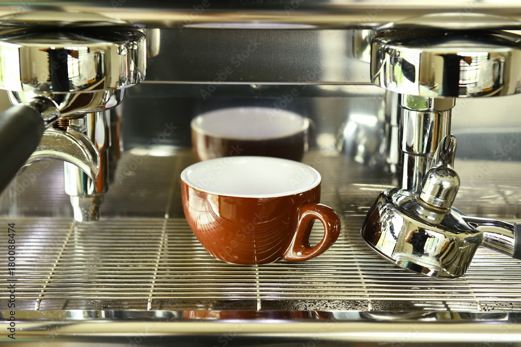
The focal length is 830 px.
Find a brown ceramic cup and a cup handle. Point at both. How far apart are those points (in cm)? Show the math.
Brown ceramic cup: at (256, 209), depth: about 49.5 cm
Cup handle: at (305, 232), depth: about 50.9 cm
Difference in the image plane: about 3.3 cm
Depth difference = 50.9 - 49.5 = 1.4 cm
Straight-line distance = sqrt(difference in the image plane^2 + depth difference^2) = sqrt(3.3^2 + 1.4^2) = 3.6 cm
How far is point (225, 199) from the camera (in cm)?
49.8
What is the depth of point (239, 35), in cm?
52.9
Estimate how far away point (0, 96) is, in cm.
56.4
